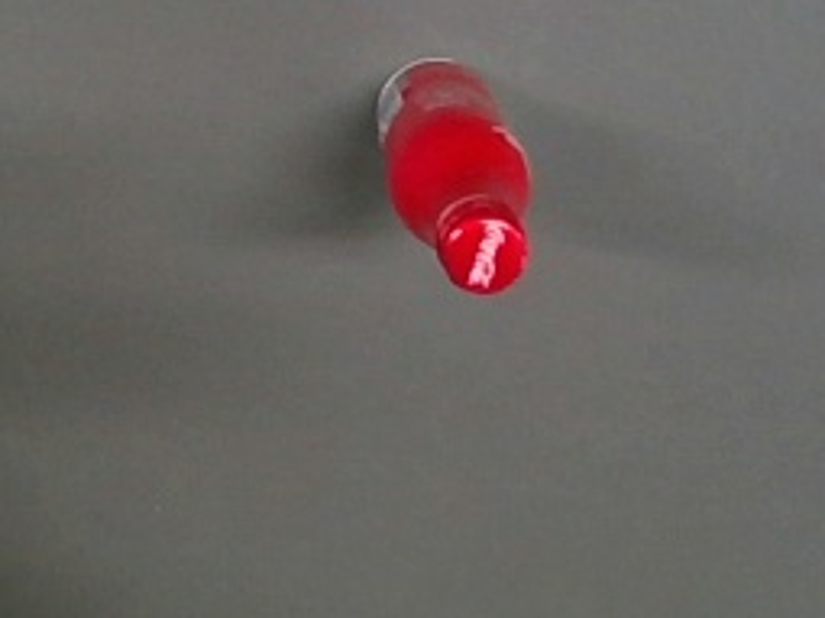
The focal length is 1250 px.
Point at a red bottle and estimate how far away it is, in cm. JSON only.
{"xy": [457, 169], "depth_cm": 43.3}
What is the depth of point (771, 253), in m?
0.595
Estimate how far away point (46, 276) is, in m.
0.592
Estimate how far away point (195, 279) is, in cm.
59.4
